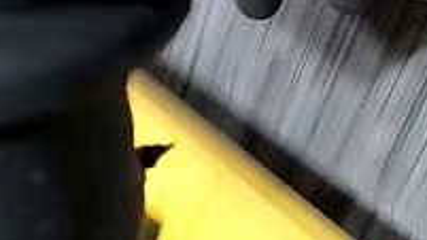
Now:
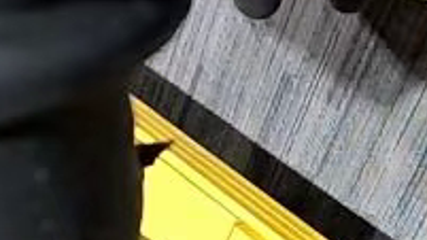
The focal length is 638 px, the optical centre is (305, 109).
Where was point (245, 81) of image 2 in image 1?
[238, 64]
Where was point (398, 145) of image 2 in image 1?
[378, 119]
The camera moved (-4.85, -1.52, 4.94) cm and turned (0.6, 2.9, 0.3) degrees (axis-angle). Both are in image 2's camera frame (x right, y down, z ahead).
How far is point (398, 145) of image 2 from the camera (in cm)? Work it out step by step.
In image 1: (378, 119)
Lens distortion: small
With the camera's turn undone = (378, 119) rotated by (-0.6, -2.9, -0.3) degrees = (346, 125)
Disparity in x = 346 - 398 = -52 px
Pixels from centre = 346 - 305 = 41 px
Depth = (focal length * move right - pixels from centre * move ahead) / disparity = (638 * (-4.85) - 41 * 4.94) / (-52) = (-3094.3 - 202.54) / (-52) = -3296.84 / (-52) = 63.4 cm
